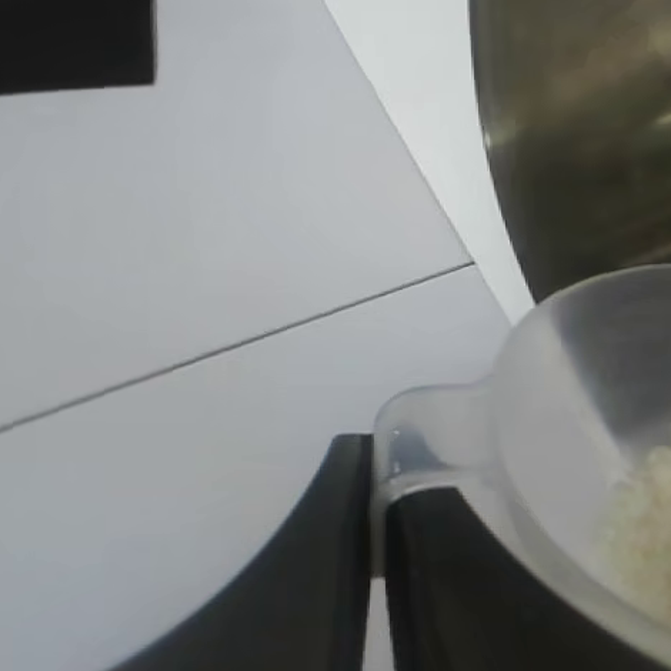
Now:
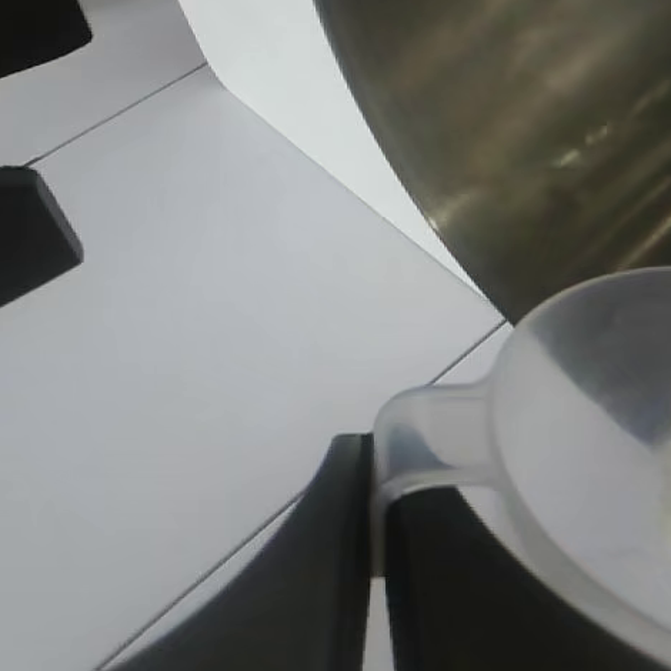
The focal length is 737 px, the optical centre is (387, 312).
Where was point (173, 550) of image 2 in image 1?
[66, 359]
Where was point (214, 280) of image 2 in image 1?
[196, 113]
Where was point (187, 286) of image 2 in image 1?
[167, 107]
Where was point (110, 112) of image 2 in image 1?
out of view
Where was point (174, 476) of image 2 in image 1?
[91, 289]
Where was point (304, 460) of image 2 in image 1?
[226, 322]
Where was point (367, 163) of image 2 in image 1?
[394, 59]
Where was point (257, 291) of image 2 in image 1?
[236, 142]
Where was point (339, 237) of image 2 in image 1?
[335, 122]
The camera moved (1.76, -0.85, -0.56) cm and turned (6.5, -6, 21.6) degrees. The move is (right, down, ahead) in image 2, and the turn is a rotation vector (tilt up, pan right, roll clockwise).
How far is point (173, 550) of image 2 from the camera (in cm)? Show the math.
Match in image 1: (66, 359)
Lens distortion: small
With the camera's turn undone = (66, 359) rotated by (-6.5, 6, -21.6) degrees = (201, 539)
Parallax in x = 201 − 173 = 28 px
Pixels from centre = 201 − 387 = -186 px
Depth = (focal length × move right − pixels from centre × move ahead) ÷ parallax = (737 × 1.76 − (-186) × (-0.56)) ÷ 28 = (1297.12 − 104.16) ÷ 28 = 1192.96 ÷ 28 = 42.6 cm
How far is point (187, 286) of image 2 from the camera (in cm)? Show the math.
Match in image 1: (167, 107)
Lens distortion: small
With the camera's turn undone = (167, 107) rotated by (-6.5, 6, -21.6) degrees = (209, 273)
Parallax in x = 209 − 187 = 22 px
Pixels from centre = 209 − 387 = -178 px
Depth = (focal length × move right − pixels from centre × move ahead) ÷ parallax = (737 × 1.76 − (-178) × (-0.56)) ÷ 22 = (1297.12 − 99.68) ÷ 22 = 1197.44 ÷ 22 = 54.4 cm
